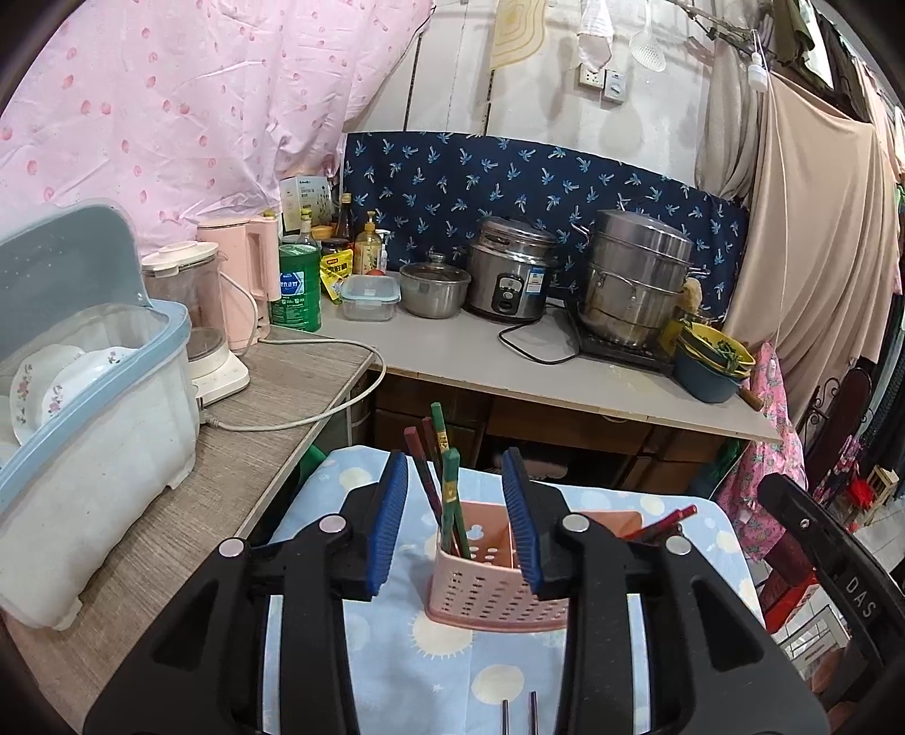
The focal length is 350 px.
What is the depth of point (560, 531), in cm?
7.3
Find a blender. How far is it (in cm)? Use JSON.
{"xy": [184, 271], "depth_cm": 36.3}
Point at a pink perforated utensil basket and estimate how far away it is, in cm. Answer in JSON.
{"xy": [485, 593], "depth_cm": 24.8}
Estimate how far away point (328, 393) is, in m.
0.51
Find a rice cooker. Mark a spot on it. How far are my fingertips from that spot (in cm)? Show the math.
Where the fingertips would meet: at (452, 457), depth ≈ 13.1 cm
Rice cooker: at (513, 256), depth ≈ 83.7 cm
Forward = object depth - fingertip depth = 83.7 - 13.1 = 70.6 cm
Right of the fingertips ≈ 15.2 cm
Down from the fingertips ≈ -31.2 cm
Total distance = √(forward² + right² + down²) = √(70.6² + 15.2² + (-31.2)²) = 78.7 cm
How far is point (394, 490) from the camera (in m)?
0.10
